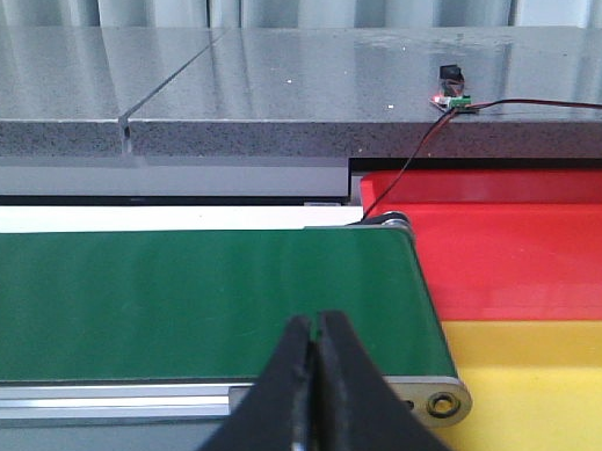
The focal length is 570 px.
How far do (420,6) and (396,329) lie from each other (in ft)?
3.43

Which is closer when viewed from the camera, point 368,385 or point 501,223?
point 368,385

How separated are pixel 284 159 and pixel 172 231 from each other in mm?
205

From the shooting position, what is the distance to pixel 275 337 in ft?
0.99

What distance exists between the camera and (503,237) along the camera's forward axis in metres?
0.53

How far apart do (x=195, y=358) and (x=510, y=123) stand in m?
0.39

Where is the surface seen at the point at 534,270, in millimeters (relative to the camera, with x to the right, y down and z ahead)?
(195, 38, 479)

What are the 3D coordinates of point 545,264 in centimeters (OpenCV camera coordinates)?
(20.8, 3.3, 48.6)

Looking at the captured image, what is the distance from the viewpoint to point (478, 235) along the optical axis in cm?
53.4

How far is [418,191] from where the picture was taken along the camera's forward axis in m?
0.59

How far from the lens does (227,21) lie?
1.19 metres

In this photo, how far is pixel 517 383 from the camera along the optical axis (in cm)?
36.0

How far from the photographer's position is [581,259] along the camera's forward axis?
0.49 metres

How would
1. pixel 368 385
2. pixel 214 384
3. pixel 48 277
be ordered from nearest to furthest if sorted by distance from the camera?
1. pixel 368 385
2. pixel 214 384
3. pixel 48 277

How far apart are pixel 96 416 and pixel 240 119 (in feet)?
1.10

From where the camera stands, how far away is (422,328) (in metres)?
0.30

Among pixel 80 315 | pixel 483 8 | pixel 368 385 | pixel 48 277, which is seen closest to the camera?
pixel 368 385

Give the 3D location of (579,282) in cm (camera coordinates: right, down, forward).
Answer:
(22.4, 4.6, 46.1)

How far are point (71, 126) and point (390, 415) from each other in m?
0.55

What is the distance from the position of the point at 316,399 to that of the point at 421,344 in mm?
213

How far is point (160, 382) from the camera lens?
0.913 ft

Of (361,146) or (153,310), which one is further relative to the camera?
(361,146)

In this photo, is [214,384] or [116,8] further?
[116,8]
